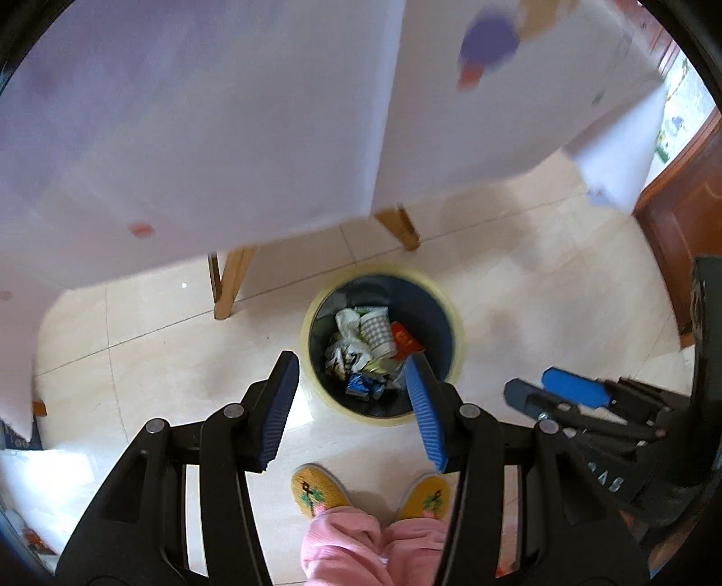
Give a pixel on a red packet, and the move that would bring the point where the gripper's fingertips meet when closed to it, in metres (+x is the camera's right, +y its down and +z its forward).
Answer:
(406, 340), offset (0.102, 0.075, 0.402)

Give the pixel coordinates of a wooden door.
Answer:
(677, 252)

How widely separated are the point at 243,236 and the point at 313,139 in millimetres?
70

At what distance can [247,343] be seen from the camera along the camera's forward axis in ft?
1.997

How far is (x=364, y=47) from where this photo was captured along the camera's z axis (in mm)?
63

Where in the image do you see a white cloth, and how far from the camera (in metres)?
(203,135), 0.072 metres

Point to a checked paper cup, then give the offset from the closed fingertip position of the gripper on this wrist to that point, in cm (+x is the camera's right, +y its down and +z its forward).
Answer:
(377, 331), offset (4.1, 5.2, 37.1)

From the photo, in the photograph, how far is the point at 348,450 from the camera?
0.540 metres

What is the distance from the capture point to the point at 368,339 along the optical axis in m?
0.513

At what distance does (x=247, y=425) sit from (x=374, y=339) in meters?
0.439

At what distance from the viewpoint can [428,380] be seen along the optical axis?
0.099 metres

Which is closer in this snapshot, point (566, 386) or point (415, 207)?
point (566, 386)

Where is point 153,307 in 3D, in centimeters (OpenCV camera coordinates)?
(-55.4, 6.6, 62.3)

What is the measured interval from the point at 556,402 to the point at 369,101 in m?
0.173

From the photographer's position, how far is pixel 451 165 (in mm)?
144

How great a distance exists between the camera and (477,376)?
601mm

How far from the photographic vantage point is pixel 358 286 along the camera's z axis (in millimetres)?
465

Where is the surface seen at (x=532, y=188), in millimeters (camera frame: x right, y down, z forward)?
(640, -344, 814)

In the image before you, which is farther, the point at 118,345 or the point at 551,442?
the point at 118,345

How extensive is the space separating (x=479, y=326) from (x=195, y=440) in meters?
0.682

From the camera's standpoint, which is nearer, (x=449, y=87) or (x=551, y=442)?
(x=551, y=442)
